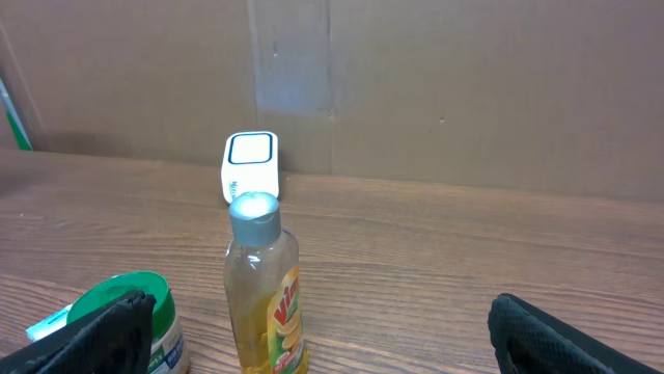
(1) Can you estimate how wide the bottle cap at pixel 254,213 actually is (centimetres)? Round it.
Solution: about 3 centimetres
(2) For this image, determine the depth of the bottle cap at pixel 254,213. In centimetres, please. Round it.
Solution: about 20 centimetres
